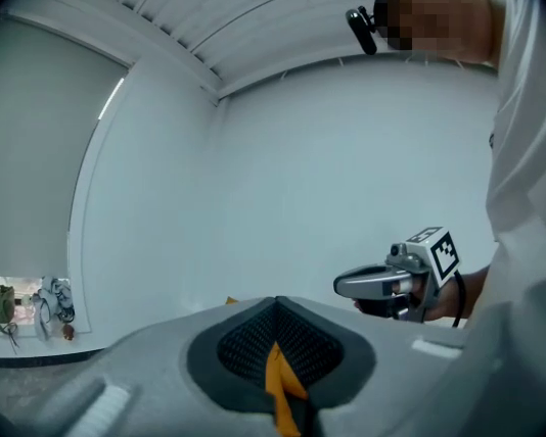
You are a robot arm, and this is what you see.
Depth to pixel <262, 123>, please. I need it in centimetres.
131.6 cm
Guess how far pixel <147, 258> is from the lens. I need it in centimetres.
109.9 cm
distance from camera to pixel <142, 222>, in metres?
1.070 m
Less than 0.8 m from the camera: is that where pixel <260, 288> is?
no
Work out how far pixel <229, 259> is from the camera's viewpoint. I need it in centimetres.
120.9 cm
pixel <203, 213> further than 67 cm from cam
yes
